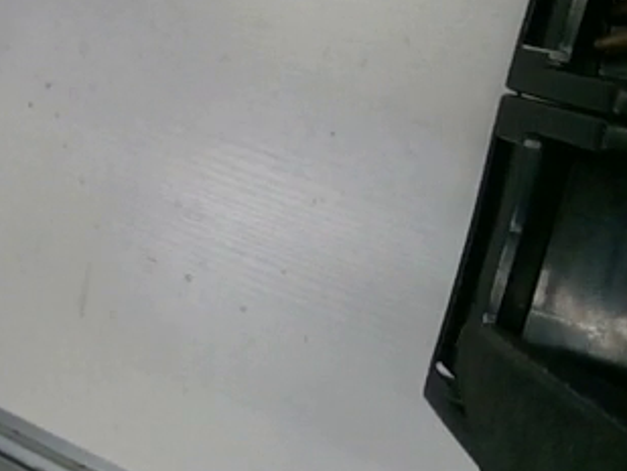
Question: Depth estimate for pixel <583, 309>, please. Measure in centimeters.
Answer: 31 cm

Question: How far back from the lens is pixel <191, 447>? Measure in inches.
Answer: 15 in

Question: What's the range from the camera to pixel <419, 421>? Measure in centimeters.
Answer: 35 cm

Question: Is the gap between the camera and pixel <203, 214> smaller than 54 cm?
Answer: yep

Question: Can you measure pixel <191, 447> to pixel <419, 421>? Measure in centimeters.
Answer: 12 cm

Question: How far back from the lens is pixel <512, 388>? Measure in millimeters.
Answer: 126 mm

